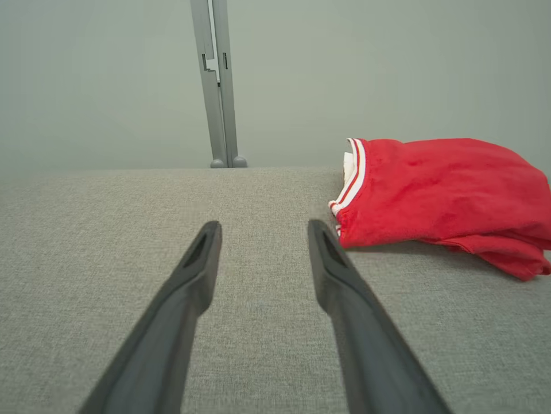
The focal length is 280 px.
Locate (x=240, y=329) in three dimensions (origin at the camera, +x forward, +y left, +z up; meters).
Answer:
(0.210, 0.027, -0.092)

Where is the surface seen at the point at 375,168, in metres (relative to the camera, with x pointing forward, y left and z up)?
(0.341, -0.117, 0.045)

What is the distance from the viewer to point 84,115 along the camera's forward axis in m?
0.686

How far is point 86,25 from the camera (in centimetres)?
57.9

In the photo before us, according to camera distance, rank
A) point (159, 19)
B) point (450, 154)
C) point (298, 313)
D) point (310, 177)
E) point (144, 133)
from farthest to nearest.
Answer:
point (144, 133)
point (159, 19)
point (310, 177)
point (450, 154)
point (298, 313)

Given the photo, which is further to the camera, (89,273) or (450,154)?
(450,154)

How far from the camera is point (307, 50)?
2.083 ft

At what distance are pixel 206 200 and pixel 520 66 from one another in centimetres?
78.6

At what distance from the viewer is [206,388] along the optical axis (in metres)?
0.179

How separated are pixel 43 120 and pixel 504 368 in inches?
38.45

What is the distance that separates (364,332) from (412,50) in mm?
742

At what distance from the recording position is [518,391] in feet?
0.605

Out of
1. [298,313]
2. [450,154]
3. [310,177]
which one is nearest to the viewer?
[298,313]

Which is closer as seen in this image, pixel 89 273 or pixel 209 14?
pixel 89 273

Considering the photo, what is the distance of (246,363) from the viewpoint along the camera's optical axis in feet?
0.631

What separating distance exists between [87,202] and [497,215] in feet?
1.471

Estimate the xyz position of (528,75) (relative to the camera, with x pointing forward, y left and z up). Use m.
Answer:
(0.673, -0.591, 0.308)

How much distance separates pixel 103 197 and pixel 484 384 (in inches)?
16.74

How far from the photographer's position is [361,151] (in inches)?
14.46

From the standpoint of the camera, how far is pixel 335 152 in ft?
2.518

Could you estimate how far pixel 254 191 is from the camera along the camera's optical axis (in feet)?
1.230

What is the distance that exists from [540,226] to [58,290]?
41.5cm
